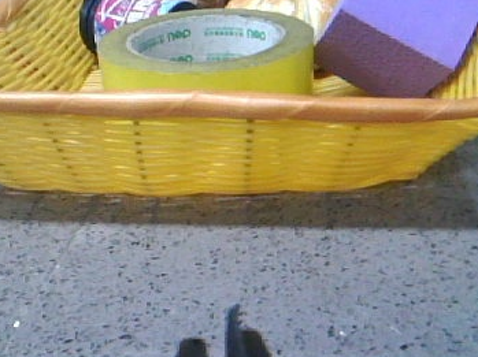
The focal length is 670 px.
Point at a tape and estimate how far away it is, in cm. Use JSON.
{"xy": [207, 51], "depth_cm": 39.1}
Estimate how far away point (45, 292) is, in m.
0.263
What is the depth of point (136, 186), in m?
0.313
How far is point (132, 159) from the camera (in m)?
0.295
